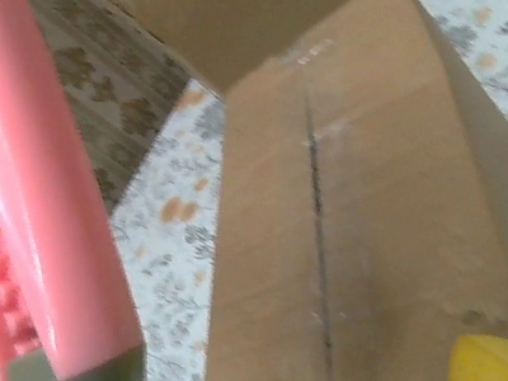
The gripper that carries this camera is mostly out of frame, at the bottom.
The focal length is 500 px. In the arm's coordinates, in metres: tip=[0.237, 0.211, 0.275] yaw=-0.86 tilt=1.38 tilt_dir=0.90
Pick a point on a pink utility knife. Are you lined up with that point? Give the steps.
Pink utility knife: at (47, 305)
Going straight down, the gripper lands at: (203, 363)
Offset right in the picture ≈ 0.014 m (measured parallel to the ground, though from here the point appears left of the landing spot)
Offset up in the picture ≈ -0.015 m (measured parallel to the ground, though from here the point appears above the landing spot)
Picture right, in the arm's axes = (cos(yaw), sin(yaw)) = (cos(-0.86), sin(-0.86)) = (0.652, -0.758)
Picture up, in the arm's axes = (-sin(yaw), cos(yaw)) = (0.758, 0.652)
Move = offset right · picture right + offset up · picture up = 0.014 · (0.652, -0.758) + (-0.015) · (0.758, 0.652) = (-0.002, -0.020) m
Goal = tip + move = (0.237, 0.211) + (-0.002, -0.020) = (0.235, 0.191) m
Distance to move = √((-0.002)² + (-0.020)²) = 0.02010 m
Lined up (within 0.02 m)? 0.02010 ≥ 0.02, so no
